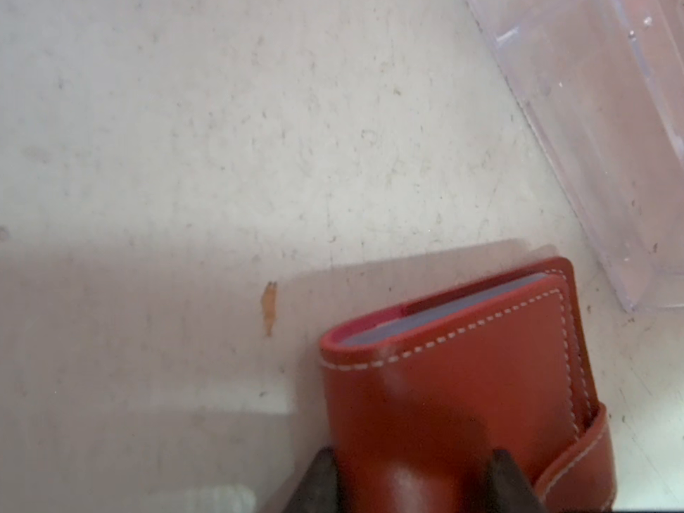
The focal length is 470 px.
Give me the depth of the red wallet at (456, 367). (Unit: meters)
0.094 meters.

Let me check the distance from pixel (136, 464) to the red wallet at (456, 367). (Unit: meters)
0.058 meters.

How far into the scene is pixel (88, 507), counting from the camera? (Unit: meters)
0.085 meters.

distance from camera to pixel (136, 464)? (Unit: meters)
0.088 meters.

